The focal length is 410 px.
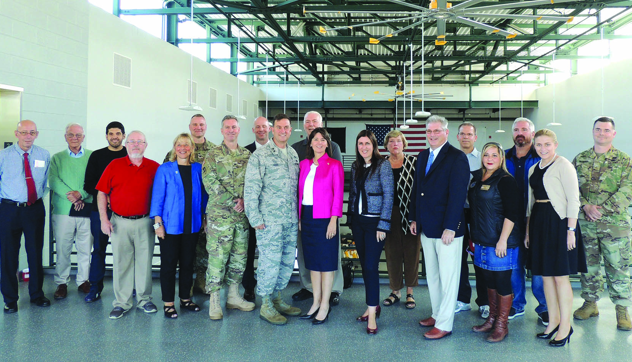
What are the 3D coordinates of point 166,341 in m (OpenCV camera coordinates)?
(-1.08, 1.15, 2.93)

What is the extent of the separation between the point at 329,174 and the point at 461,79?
18.4 meters

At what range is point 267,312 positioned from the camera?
3312 millimetres

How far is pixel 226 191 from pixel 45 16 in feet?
11.3

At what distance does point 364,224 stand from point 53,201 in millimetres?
3055

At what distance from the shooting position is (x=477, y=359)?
271 cm

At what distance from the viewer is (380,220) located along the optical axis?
3.12 meters

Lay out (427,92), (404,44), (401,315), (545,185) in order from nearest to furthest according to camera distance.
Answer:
(545,185) < (401,315) < (404,44) < (427,92)

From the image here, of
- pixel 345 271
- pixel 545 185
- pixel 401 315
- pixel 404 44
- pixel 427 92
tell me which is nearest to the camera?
pixel 545 185

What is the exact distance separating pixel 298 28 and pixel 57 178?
32.8 feet

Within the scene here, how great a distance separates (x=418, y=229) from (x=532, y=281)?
113cm

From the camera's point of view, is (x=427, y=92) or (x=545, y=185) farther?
(x=427, y=92)

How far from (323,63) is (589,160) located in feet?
43.1

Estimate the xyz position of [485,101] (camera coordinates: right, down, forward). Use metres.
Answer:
(7.98, -3.75, 19.19)

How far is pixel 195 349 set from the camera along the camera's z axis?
110 inches

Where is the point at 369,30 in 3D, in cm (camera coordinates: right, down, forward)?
(165, -467, 1254)

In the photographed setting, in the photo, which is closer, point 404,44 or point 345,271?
point 345,271

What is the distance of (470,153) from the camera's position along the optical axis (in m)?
3.58

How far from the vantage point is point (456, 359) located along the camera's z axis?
2.70 metres

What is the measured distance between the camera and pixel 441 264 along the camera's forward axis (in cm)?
303

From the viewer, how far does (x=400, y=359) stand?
269 centimetres

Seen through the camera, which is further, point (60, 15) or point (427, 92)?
point (427, 92)

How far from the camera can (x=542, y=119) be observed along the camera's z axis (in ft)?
57.9
